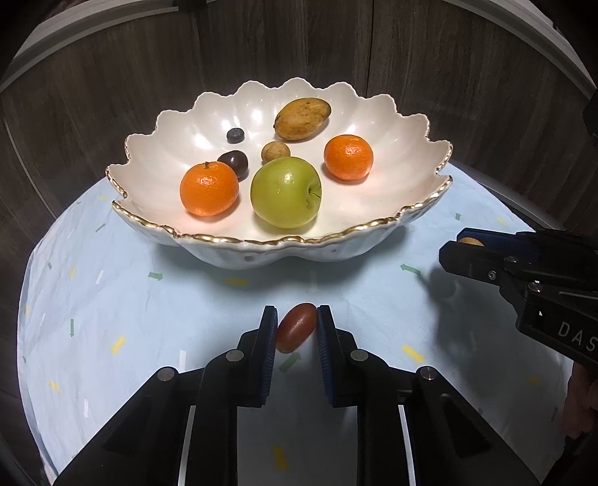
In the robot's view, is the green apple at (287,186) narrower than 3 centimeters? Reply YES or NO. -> NO
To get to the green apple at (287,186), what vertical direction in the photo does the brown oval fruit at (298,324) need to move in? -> up
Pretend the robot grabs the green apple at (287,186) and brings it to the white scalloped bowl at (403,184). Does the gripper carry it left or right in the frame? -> right
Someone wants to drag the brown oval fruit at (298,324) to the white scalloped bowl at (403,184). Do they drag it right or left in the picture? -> right
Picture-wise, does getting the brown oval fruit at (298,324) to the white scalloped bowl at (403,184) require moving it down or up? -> up
